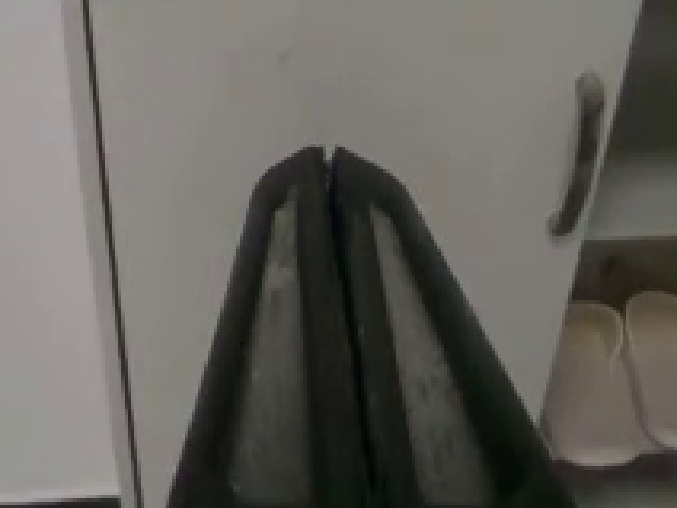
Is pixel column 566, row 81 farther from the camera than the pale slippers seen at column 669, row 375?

no

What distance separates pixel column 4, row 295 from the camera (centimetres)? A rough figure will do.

79

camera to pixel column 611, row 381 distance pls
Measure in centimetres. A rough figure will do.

75

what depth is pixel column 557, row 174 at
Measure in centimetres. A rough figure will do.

48

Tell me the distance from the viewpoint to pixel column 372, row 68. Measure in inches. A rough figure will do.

17

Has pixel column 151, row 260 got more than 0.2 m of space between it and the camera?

yes

